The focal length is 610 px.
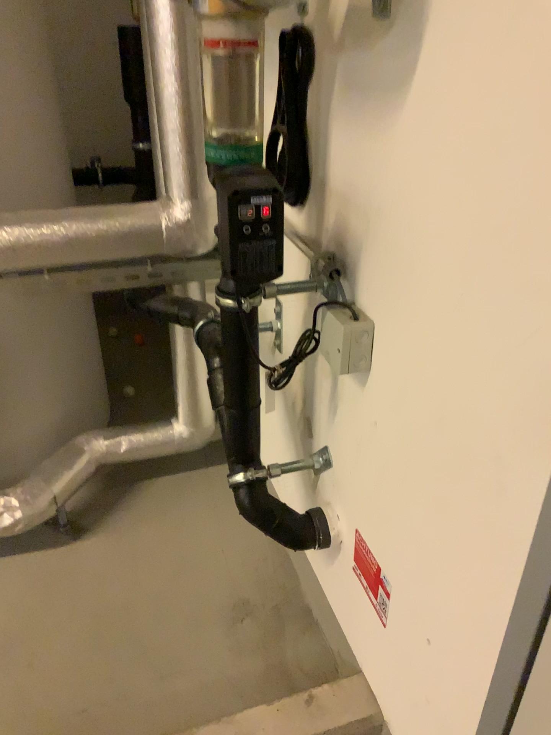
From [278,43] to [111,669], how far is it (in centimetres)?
124

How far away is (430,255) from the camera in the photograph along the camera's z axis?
0.68m

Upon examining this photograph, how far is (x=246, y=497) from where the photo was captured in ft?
3.57

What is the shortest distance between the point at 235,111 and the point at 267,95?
0.17 metres

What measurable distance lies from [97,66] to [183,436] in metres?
1.49

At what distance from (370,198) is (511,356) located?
12.9 inches

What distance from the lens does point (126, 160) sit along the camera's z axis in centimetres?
240

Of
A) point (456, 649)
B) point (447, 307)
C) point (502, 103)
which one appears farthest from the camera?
point (456, 649)

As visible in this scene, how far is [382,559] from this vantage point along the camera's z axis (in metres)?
0.95

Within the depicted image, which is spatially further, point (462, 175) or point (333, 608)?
point (333, 608)

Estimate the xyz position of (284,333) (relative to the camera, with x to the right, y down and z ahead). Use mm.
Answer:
(18, -48, 1101)

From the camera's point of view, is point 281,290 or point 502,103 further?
point 281,290

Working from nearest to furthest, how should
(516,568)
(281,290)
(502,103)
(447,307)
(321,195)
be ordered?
(502,103) → (516,568) → (447,307) → (321,195) → (281,290)

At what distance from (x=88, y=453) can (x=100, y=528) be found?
0.20m

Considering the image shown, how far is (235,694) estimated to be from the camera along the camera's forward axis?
1218mm

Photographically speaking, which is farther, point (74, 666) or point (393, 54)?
point (74, 666)

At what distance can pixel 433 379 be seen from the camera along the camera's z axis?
72 centimetres

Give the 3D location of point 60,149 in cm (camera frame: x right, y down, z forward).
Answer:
(-55, -54, 157)

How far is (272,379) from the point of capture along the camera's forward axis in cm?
99

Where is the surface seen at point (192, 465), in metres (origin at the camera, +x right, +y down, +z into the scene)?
(-0.25, 0.32, 1.83)

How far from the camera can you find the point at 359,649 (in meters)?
1.11

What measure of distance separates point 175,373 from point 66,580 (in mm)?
596

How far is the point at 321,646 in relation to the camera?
1.30 meters
